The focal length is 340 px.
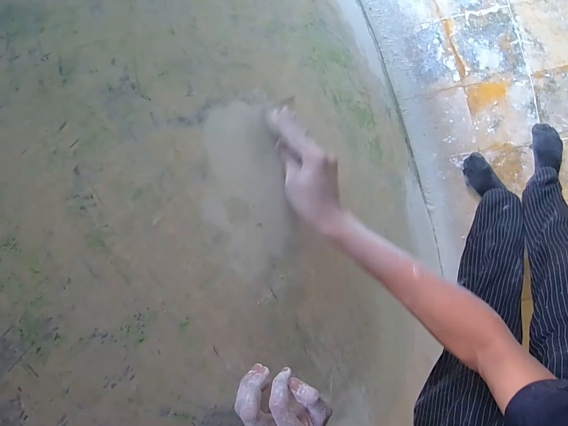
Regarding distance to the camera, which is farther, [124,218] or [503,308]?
[503,308]

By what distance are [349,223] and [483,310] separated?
18.7 centimetres

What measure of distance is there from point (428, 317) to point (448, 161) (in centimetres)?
73.3

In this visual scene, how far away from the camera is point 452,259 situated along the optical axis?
1063 mm

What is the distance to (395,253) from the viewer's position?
0.364 m

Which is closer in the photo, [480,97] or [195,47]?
[195,47]

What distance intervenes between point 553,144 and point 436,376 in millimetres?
715

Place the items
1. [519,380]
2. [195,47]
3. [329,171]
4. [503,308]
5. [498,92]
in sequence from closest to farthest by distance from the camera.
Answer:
1. [519,380]
2. [195,47]
3. [329,171]
4. [503,308]
5. [498,92]

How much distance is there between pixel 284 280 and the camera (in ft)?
1.299

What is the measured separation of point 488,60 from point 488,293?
61.9cm

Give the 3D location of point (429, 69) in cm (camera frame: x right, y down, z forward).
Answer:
(40.3, -41.5, 82.7)

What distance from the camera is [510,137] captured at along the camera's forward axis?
794 millimetres

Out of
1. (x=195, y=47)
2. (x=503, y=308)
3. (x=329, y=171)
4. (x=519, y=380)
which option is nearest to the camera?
(x=519, y=380)

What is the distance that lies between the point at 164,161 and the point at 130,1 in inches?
6.71

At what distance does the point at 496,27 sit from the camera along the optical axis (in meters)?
0.663

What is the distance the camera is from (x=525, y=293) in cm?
62.6

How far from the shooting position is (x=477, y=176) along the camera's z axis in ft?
2.880

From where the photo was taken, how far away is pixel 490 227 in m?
0.792

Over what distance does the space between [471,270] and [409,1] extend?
0.750 m

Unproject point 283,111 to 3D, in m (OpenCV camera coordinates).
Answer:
(-0.002, -0.133, 0.427)

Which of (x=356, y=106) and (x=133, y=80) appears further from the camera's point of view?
(x=356, y=106)

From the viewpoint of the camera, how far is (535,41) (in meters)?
0.618

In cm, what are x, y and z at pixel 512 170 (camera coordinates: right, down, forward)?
(68.1, -13.7, 83.4)
